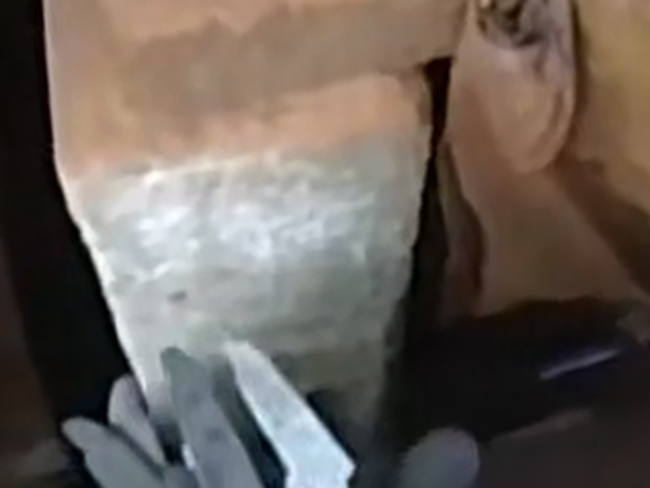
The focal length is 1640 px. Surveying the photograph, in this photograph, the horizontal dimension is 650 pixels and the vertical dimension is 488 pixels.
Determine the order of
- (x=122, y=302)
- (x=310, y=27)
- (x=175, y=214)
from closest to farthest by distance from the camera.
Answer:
(x=310, y=27) → (x=175, y=214) → (x=122, y=302)

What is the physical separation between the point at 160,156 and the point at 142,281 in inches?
3.75

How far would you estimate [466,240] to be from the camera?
2.087 ft

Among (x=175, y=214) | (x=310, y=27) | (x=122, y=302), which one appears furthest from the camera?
(x=122, y=302)

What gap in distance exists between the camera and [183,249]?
1.983 feet

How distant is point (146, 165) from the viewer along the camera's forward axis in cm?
54.2

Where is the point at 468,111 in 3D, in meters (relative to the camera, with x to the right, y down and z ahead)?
(0.047, -0.043, 0.535)

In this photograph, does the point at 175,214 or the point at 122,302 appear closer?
the point at 175,214

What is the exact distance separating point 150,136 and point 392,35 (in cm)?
8.6

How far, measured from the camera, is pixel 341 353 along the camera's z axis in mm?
714

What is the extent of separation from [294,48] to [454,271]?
0.543 ft

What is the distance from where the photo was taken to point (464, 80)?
1.734 ft

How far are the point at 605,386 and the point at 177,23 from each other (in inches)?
21.35

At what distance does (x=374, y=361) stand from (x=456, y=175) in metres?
0.169

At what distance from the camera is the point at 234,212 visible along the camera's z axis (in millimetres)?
578

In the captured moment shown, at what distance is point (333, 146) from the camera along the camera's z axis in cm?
54.2

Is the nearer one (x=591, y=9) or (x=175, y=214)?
(x=591, y=9)

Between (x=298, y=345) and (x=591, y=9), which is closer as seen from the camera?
(x=591, y=9)

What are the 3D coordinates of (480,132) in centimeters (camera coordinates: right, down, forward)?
(5.1, -3.7, 53.7)

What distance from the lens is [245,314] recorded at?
65.9cm

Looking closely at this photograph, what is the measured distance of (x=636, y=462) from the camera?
0.513 metres

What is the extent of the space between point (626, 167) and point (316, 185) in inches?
4.23

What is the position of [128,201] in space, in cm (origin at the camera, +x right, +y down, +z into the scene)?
(-6.6, -1.4, 56.2)
